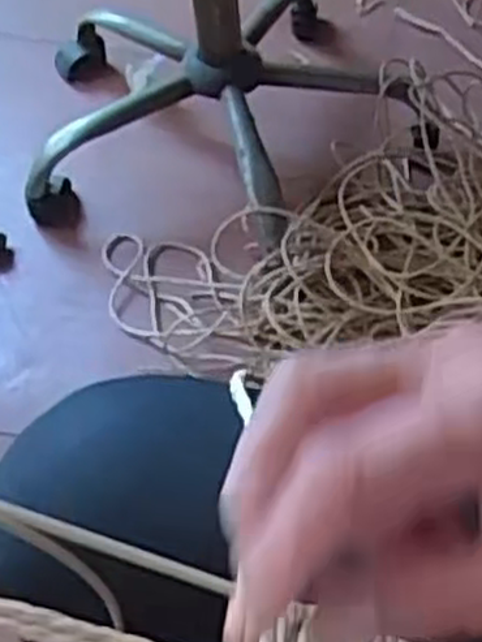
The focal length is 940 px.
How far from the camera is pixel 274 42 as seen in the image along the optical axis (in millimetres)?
1215

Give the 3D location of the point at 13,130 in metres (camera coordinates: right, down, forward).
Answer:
(-0.262, -0.224, 1.156)

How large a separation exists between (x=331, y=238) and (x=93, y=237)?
0.280 m

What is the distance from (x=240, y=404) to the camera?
0.357 meters

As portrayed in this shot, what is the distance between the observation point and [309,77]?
1061mm

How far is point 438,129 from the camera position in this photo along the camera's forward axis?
106.8cm

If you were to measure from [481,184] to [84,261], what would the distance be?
1.436ft

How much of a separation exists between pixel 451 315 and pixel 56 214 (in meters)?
0.446

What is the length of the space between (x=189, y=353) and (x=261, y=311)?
0.269ft

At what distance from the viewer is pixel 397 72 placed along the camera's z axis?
1.046m

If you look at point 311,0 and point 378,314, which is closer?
point 378,314

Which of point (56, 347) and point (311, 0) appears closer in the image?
point (56, 347)

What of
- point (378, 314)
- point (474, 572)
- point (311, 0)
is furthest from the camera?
point (311, 0)

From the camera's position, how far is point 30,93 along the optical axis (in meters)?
1.191

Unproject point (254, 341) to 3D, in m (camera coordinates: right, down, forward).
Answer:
(0.015, 0.021, 0.958)

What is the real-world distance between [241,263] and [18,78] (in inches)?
15.51

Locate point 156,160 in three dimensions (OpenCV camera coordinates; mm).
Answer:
(-93, -183, 1100)

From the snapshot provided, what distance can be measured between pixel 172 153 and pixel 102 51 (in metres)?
0.202

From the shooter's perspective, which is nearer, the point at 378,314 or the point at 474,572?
the point at 474,572

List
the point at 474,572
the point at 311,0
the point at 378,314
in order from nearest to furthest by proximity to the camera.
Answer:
the point at 474,572, the point at 378,314, the point at 311,0

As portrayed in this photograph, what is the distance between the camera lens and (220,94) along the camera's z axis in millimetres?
1032

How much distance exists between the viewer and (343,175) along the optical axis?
3.497ft

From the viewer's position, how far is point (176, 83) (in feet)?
3.435
